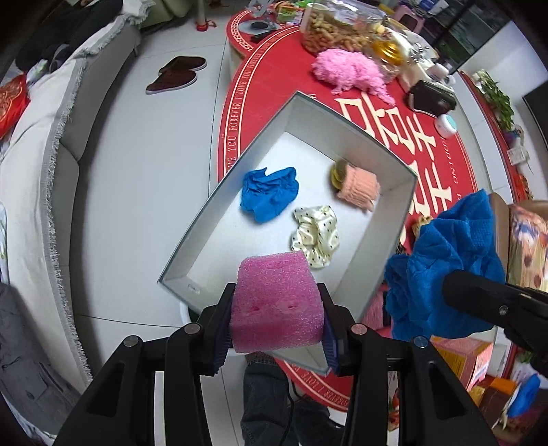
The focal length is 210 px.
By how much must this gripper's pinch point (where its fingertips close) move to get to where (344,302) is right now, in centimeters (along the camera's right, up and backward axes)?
(9.0, -5.5, -12.8)

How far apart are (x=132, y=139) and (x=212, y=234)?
807 millimetres

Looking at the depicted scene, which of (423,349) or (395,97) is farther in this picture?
(395,97)

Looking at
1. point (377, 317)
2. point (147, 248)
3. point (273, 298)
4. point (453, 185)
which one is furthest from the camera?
point (147, 248)

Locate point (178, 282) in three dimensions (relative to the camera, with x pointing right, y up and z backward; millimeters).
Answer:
(-114, -57, -223)

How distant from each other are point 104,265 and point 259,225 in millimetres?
756

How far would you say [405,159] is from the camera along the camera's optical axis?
14.20 inches

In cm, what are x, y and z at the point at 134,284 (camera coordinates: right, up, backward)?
(-52.9, -18.9, -64.9)

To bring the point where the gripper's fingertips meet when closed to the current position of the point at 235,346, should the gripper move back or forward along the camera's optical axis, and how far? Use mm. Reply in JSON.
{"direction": "back", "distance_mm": 41}

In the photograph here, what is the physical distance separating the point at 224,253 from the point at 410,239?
0.324 metres

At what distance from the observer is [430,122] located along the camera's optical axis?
1.309 feet

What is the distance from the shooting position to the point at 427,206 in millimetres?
354

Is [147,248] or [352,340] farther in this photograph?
[147,248]

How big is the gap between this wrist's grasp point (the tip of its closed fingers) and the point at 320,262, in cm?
16.4

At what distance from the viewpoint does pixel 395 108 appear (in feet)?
1.248

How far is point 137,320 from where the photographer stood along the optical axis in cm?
63.1

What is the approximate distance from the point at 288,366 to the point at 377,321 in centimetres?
15.1

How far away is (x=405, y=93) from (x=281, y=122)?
43.5 centimetres

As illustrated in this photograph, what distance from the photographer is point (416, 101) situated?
1.181ft

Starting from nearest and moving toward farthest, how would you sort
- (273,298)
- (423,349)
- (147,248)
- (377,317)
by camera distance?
(423,349) → (273,298) → (377,317) → (147,248)

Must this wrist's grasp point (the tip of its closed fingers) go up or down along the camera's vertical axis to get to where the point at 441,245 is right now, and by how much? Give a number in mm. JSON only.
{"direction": "up", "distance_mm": 29}

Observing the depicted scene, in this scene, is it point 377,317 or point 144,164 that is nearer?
point 377,317

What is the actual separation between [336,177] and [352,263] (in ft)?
0.432

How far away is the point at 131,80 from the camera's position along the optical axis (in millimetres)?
744

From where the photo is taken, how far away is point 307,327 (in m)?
0.089

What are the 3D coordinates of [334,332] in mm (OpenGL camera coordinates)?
(23, -40, -76)

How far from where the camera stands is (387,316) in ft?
0.861
